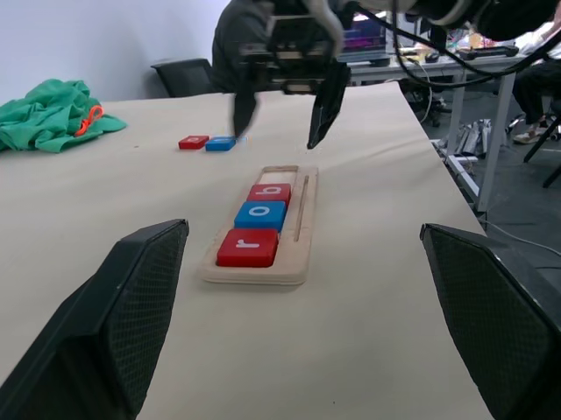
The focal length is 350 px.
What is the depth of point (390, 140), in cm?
37.4
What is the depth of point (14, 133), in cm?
46.2
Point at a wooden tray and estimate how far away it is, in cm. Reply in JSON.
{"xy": [289, 269], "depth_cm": 17.7}
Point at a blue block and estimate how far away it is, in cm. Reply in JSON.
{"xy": [256, 214], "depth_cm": 22.1}
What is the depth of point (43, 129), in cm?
46.5
